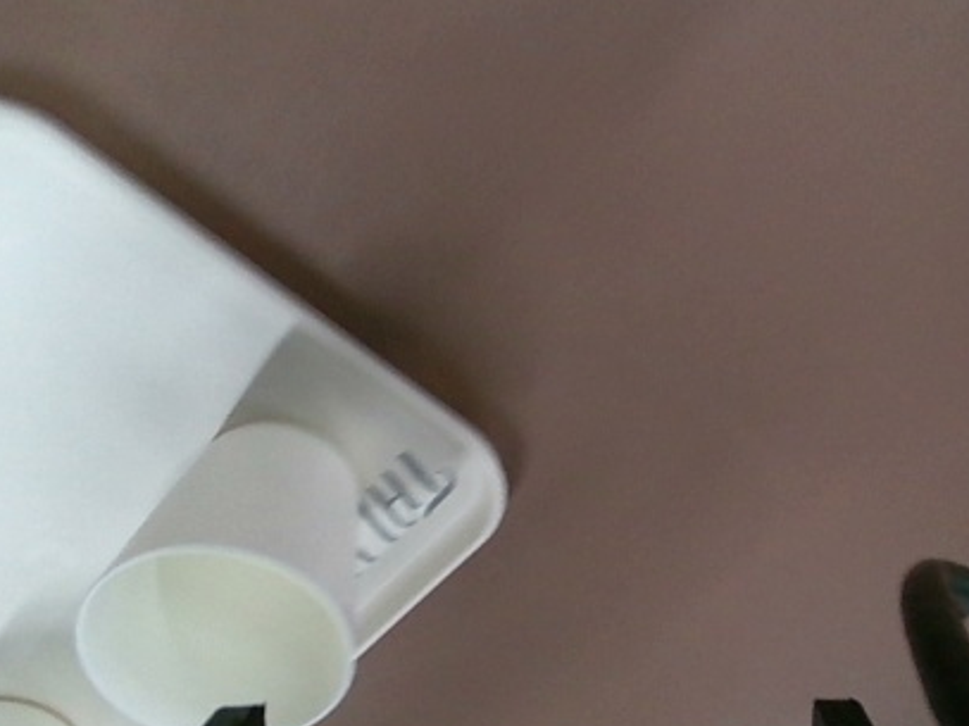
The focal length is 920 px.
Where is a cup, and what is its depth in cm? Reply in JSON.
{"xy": [265, 627], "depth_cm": 27.1}
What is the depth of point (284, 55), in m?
0.265
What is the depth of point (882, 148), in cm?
29.2
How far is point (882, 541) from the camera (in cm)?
37.2
